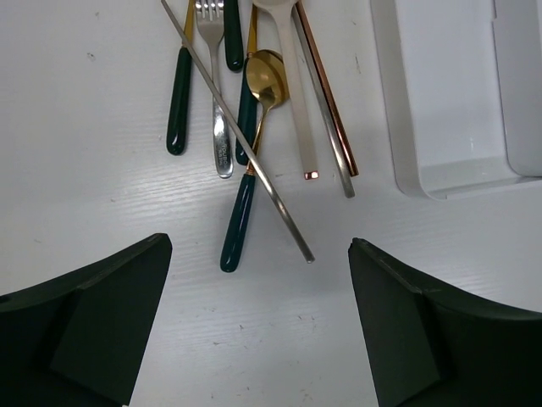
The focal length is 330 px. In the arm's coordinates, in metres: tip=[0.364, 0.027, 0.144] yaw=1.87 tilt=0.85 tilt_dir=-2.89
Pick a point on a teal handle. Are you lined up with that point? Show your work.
Teal handle: at (234, 241)
Spot straight below the gripper: (255, 220)
Error right in the image ≈ -0.017 m
Error up in the image ≈ -0.016 m
Image right, in the arm's axes = (cos(yaw), sin(yaw)) = (cos(1.87), sin(1.87)) = (-0.295, 0.956)
Image up, in the arm's axes = (-sin(yaw), cos(yaw)) = (-0.956, -0.295)
Move = error right * image right + error up * image up = -0.017 * (-0.295, 0.956) + (-0.016) * (-0.956, -0.295) = (0.020, -0.012) m
New position = tip + move = (0.364, 0.027) + (0.020, -0.012) = (0.384, 0.015) m
Distance to move = sqrt(0.020^2 + (-0.012)^2) = 0.023 m
Lined up (within 0.02 m)? 0.023 >= 0.02, so no
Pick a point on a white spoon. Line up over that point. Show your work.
White spoon: at (283, 19)
Spot straight below the gripper: (255, 220)
Error right in the image ≈ 0.019 m
Error up in the image ≈ 0.152 m
Image right, in the arm's axes = (cos(yaw), sin(yaw)) = (cos(1.87), sin(1.87)) = (-0.295, 0.956)
Image up, in the arm's axes = (-sin(yaw), cos(yaw)) = (-0.956, -0.295)
Move = error right * image right + error up * image up = 0.019 * (-0.295, 0.956) + 0.152 * (-0.956, -0.295) = (-0.151, -0.027) m
New position = tip + move = (0.364, 0.027) + (-0.151, -0.027) = (0.213, 0.000) m
Distance to move = sqrt((-0.151)^2 + (-0.027)^2) = 0.153 m
Lined up to begin with (within 0.02 m)? 0.153 >= 0.02, so no
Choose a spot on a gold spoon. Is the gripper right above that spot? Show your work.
Gold spoon: at (266, 74)
Spot straight below the gripper: (255, 220)
Error right in the image ≈ 0.007 m
Error up in the image ≈ 0.117 m
Image right, in the arm's axes = (cos(yaw), sin(yaw)) = (cos(1.87), sin(1.87)) = (-0.295, 0.956)
Image up, in the arm's axes = (-sin(yaw), cos(yaw)) = (-0.956, -0.295)
Move = error right * image right + error up * image up = 0.007 * (-0.295, 0.956) + 0.117 * (-0.956, -0.295) = (-0.114, -0.028) m
New position = tip + move = (0.364, 0.027) + (-0.114, -0.028) = (0.250, -0.001) m
Distance to move = sqrt((-0.114)^2 + (-0.028)^2) = 0.117 m
Lined up (within 0.02 m)? 0.117 >= 0.02, so no
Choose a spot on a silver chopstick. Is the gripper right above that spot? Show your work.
Silver chopstick: at (260, 171)
Spot straight below the gripper: (255, 220)
Error right in the image ≈ 0.003 m
Error up in the image ≈ 0.040 m
Image right, in the arm's axes = (cos(yaw), sin(yaw)) = (cos(1.87), sin(1.87)) = (-0.295, 0.956)
Image up, in the arm's axes = (-sin(yaw), cos(yaw)) = (-0.956, -0.295)
Move = error right * image right + error up * image up = 0.003 * (-0.295, 0.956) + 0.040 * (-0.956, -0.295) = (-0.039, -0.009) m
New position = tip + move = (0.364, 0.027) + (-0.039, -0.009) = (0.325, 0.018) m
Distance to move = sqrt((-0.039)^2 + (-0.009)^2) = 0.040 m
Lined up (within 0.02 m)? 0.040 >= 0.02, so no
